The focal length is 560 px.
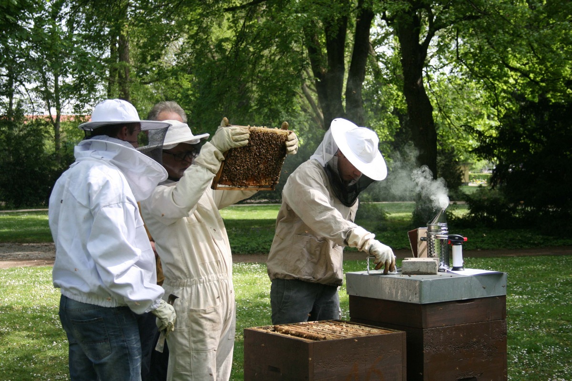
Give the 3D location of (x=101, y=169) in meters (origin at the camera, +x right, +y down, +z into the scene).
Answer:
(-0.67, -0.08, 2.02)

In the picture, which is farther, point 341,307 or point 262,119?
point 262,119

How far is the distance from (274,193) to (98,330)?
26393 mm

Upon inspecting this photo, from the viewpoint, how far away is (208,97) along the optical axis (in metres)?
12.5

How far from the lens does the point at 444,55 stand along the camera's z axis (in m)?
12.6

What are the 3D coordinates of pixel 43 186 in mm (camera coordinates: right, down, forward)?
(-10672, -157, 24500)

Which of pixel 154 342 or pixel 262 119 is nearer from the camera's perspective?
pixel 154 342

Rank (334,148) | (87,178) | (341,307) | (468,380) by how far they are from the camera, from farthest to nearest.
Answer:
(341,307), (334,148), (468,380), (87,178)

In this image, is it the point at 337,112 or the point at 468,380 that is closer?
the point at 468,380

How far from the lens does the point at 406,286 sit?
2283mm

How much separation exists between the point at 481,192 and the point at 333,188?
13848 millimetres

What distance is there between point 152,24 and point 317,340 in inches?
455

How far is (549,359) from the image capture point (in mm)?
4508

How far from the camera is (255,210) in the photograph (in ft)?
77.8

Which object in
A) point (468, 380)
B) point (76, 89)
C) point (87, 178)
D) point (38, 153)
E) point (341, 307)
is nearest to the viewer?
point (87, 178)

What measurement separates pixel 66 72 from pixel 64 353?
593 cm

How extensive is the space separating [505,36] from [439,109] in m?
4.70

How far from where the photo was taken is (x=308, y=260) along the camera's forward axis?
9.32 feet

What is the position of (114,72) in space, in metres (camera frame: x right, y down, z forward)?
(-5.10, -3.51, 16.53)

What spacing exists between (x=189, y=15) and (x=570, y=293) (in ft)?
35.9

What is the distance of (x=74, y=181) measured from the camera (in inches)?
78.5

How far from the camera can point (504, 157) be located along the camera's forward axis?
14.5 metres

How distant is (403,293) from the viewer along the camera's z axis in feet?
7.55
